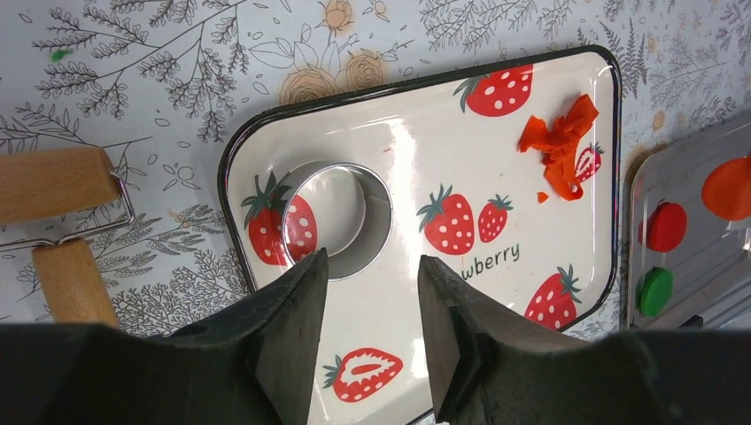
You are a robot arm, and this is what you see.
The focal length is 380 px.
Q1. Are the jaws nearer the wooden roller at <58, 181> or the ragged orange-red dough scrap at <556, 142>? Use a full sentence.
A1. If you compare the wooden roller at <58, 181> and the ragged orange-red dough scrap at <556, 142>, the one nearest the gripper jaws is the wooden roller.

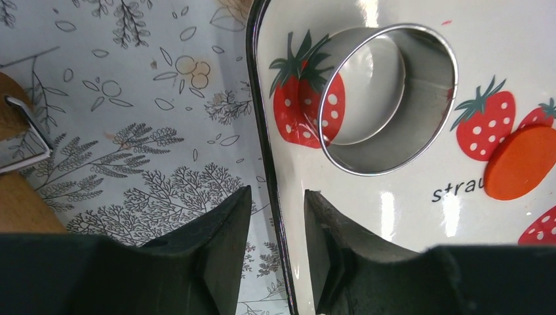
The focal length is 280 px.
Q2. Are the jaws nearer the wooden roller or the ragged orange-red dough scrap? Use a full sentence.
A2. If you compare the wooden roller and the ragged orange-red dough scrap, the one nearest the gripper jaws is the wooden roller.

